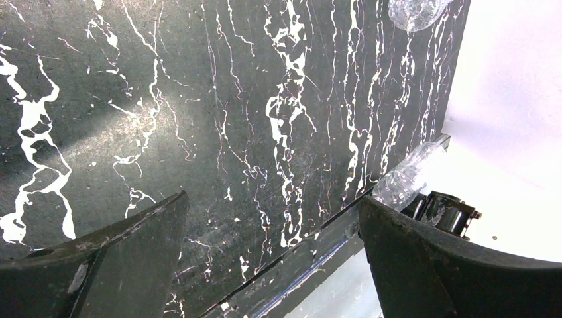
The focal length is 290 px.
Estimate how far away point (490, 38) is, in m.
0.575
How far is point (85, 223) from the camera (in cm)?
20.1
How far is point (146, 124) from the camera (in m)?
0.208
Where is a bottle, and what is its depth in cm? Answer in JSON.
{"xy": [399, 185], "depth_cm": 50.5}
